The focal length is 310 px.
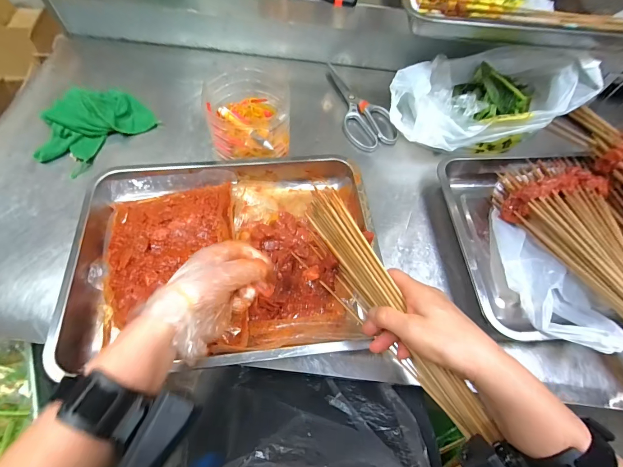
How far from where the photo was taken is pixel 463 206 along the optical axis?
0.528 metres

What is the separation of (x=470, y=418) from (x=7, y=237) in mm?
625

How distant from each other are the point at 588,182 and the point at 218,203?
1.812 ft

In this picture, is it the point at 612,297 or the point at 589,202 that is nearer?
the point at 612,297

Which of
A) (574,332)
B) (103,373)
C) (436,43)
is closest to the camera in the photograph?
(103,373)

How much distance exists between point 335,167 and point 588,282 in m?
0.394

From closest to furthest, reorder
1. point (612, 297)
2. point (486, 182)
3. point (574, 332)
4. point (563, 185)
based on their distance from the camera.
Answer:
point (574, 332)
point (612, 297)
point (563, 185)
point (486, 182)

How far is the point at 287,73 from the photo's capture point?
27.03 inches

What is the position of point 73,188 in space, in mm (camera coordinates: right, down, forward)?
(-378, -71, 494)

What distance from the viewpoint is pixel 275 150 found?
20.01 inches

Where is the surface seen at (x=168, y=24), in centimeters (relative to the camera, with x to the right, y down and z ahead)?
(-31.1, -45.4, 67.4)

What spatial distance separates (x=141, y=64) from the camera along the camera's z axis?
25.66 inches

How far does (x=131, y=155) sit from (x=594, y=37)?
78.2 centimetres

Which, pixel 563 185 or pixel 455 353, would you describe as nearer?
pixel 455 353

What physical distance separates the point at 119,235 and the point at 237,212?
6.47 inches

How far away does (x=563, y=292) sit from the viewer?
0.434 metres

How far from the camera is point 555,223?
0.454 metres

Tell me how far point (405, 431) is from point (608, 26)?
66.9cm

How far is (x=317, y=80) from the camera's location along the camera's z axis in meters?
0.690

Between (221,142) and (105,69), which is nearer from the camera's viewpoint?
(221,142)

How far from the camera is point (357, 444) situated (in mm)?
314

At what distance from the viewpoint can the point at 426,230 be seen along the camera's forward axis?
0.488 m

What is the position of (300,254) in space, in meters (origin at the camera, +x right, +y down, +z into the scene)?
(-0.016, 0.031, 0.446)
